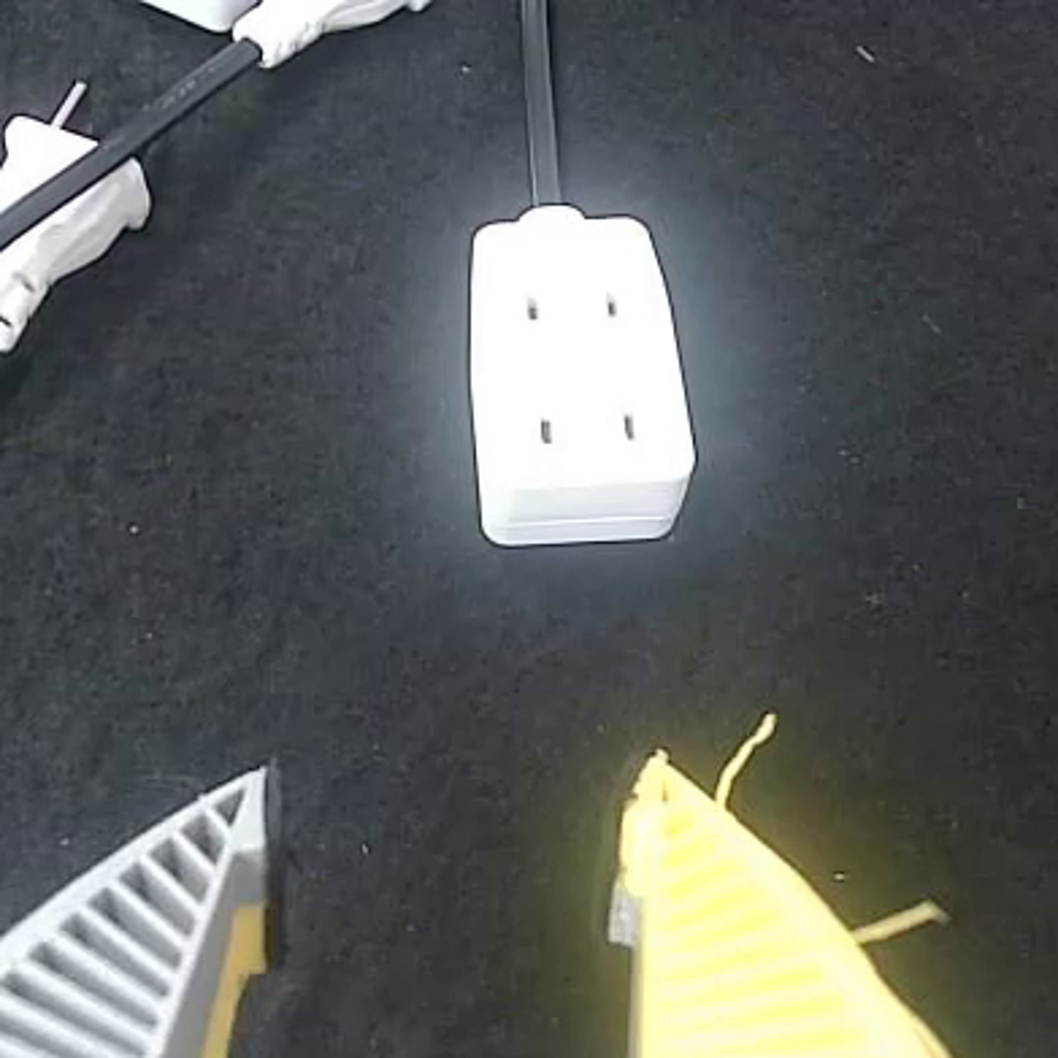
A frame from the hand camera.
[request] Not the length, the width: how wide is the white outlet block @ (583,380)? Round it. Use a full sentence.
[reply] Side to side, the width of the white outlet block @ (583,380) is about 3 cm.
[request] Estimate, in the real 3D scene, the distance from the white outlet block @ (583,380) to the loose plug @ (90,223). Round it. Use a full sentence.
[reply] The segment joining the white outlet block @ (583,380) and the loose plug @ (90,223) has a length of 9 cm.
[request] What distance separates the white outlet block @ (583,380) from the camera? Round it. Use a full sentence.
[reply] The distance between the lens and the white outlet block @ (583,380) is 18 cm.
